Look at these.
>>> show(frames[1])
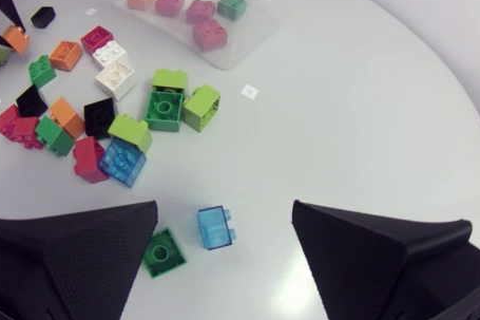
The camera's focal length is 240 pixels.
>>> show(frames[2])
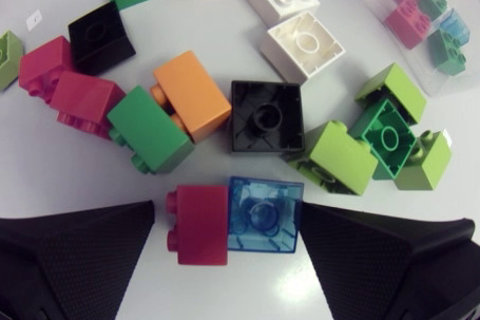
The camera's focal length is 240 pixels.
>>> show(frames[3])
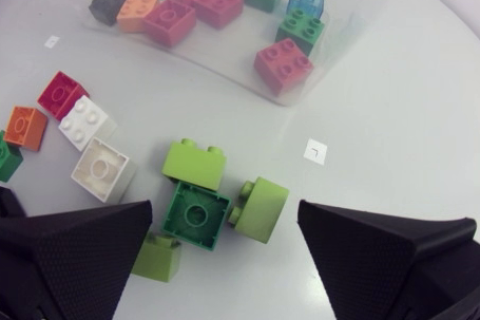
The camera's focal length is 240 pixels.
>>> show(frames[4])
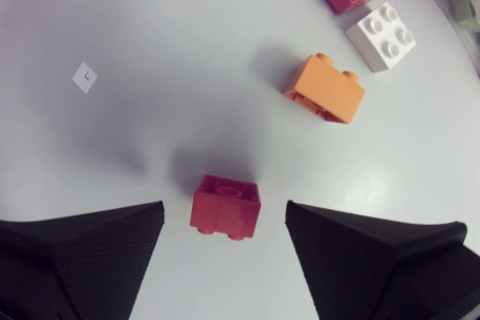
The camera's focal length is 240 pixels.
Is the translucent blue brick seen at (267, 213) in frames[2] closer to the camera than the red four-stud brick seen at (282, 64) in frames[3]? Yes.
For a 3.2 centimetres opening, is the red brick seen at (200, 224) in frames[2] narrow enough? Yes.
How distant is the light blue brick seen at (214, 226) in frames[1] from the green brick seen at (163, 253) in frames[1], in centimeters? 4.8 centimetres.
